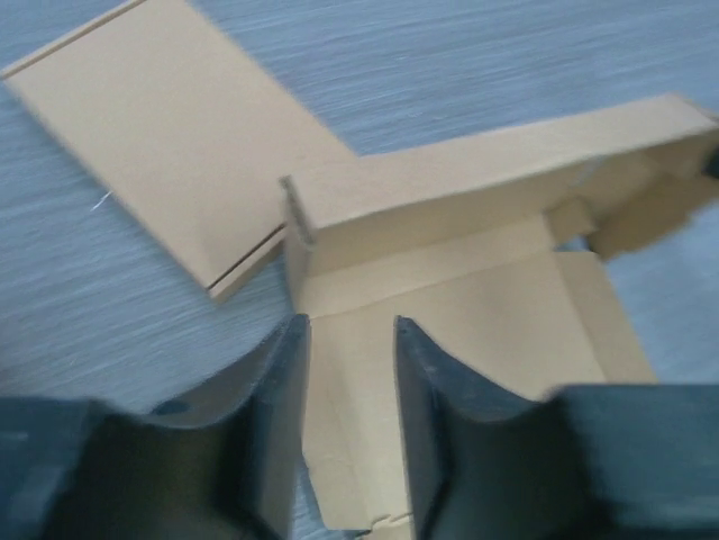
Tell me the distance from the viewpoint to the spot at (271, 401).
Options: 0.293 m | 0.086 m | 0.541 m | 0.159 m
0.086 m
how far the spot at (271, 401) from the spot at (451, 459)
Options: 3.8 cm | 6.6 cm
3.8 cm
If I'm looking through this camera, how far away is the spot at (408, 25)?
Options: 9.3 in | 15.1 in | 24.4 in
15.1 in
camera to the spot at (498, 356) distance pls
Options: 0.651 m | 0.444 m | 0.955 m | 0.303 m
0.303 m
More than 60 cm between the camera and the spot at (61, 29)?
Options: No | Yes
No
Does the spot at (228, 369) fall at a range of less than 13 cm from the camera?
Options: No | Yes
Yes
